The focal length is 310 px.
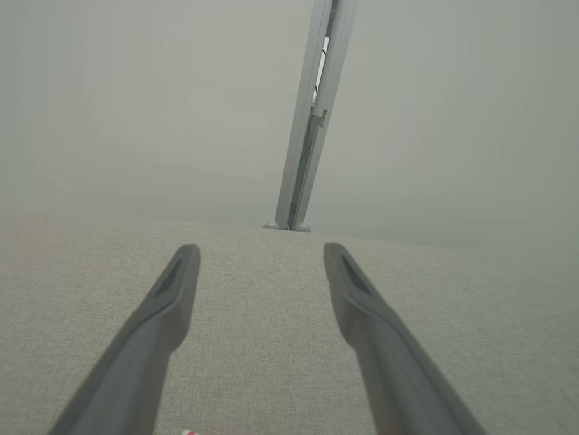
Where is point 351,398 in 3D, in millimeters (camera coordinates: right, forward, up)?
(41, 201, -120)

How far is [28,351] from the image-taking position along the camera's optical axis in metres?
0.188

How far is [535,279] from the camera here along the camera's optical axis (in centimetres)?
43.1

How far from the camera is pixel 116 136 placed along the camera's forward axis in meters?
0.613

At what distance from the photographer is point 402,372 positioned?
6.2 centimetres

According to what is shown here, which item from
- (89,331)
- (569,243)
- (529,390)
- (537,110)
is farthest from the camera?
(569,243)

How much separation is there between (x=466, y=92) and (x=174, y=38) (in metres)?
0.591

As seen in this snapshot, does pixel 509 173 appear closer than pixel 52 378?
No

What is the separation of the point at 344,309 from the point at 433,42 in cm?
70.5

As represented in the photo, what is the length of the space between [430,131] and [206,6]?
512 mm

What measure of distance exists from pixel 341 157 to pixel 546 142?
1.554 ft

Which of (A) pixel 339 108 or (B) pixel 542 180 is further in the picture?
(B) pixel 542 180

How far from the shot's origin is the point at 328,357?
0.750 feet

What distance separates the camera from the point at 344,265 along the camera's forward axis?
0.092 metres

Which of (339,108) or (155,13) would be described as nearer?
(155,13)

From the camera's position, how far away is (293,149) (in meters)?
0.675

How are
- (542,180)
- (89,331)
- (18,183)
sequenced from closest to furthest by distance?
1. (89,331)
2. (18,183)
3. (542,180)

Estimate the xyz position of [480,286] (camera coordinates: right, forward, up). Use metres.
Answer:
(0.224, 0.372, -0.081)

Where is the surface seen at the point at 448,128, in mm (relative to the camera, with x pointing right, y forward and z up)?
(342, 698, 192)

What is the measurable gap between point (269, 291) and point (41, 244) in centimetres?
24.7

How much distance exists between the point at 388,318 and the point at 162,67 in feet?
2.110

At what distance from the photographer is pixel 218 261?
32.5 centimetres

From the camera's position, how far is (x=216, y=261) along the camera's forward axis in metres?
0.325
